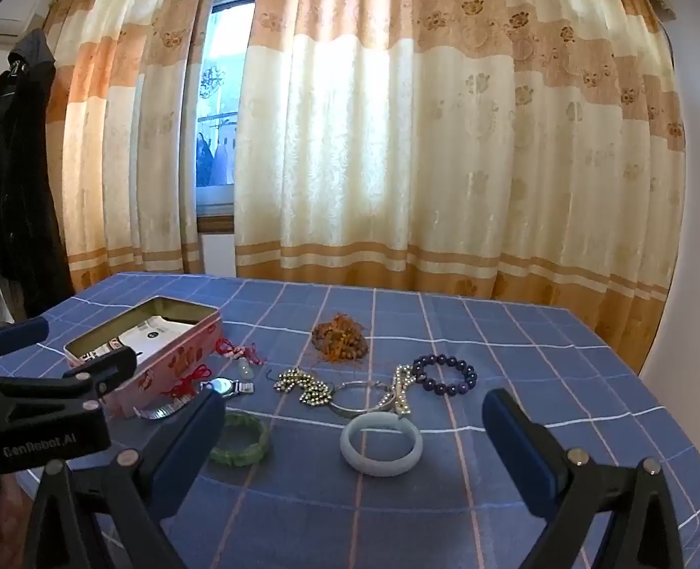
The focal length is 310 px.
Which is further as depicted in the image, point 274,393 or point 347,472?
point 274,393

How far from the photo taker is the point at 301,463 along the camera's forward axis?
227mm

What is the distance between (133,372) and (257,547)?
0.467 feet

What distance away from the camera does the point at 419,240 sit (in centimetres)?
94.4

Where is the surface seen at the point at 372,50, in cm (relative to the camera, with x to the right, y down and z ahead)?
(7.2, -75.1, 77.8)

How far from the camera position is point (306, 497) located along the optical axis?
7.64 inches

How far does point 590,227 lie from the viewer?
0.88 meters

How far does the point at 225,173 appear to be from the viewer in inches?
43.97

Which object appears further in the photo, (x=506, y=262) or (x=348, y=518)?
(x=506, y=262)

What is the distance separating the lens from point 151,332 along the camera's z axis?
1.355ft

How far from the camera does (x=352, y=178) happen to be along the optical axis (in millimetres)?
890

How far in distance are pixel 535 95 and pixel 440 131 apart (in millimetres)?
394

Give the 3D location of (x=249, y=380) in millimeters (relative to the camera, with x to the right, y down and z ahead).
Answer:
(-118, 111, 335)

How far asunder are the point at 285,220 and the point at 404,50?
0.65 m

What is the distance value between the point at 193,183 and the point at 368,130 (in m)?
0.62

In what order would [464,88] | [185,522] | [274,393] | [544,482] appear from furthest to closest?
[464,88]
[274,393]
[185,522]
[544,482]

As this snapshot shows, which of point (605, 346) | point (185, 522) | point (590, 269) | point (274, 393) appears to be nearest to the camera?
point (185, 522)

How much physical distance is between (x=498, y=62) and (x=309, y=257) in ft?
2.96

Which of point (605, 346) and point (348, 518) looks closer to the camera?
point (348, 518)

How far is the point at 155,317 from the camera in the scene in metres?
0.44

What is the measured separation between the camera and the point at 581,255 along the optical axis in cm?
92.8

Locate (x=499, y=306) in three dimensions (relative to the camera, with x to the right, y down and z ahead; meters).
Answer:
(0.308, 0.041, 0.584)

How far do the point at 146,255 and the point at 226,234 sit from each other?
305mm
